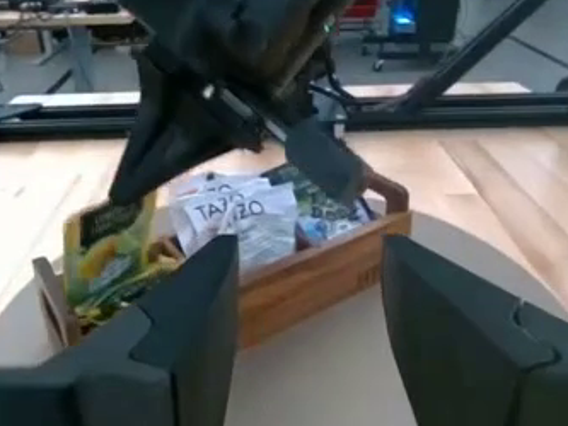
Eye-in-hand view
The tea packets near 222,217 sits 9.3 inches from the gripper's fingertips.
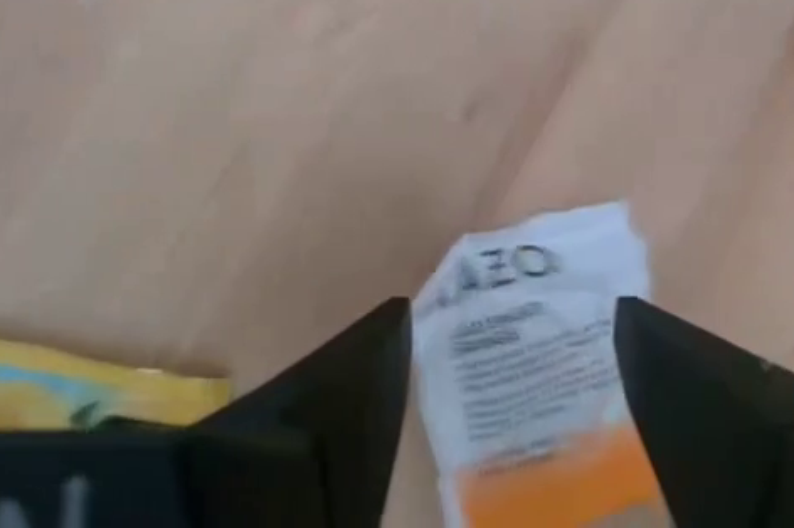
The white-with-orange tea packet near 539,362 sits 1.3 inches from the gripper's fingertips.
